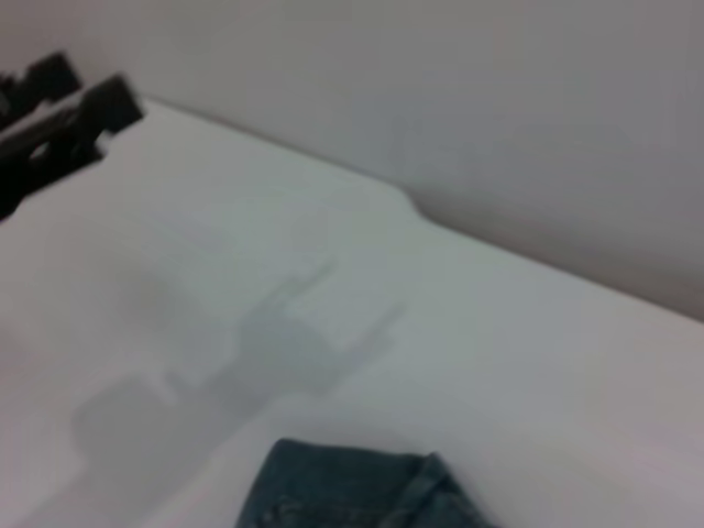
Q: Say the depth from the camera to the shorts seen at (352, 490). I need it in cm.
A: 34.2 centimeters
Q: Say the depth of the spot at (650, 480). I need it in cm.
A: 33.5 centimeters
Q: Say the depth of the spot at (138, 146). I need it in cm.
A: 65.3 centimeters
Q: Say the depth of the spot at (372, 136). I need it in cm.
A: 51.6 centimeters
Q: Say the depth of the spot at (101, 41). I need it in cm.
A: 69.3 centimeters
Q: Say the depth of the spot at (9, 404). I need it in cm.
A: 44.4 centimeters
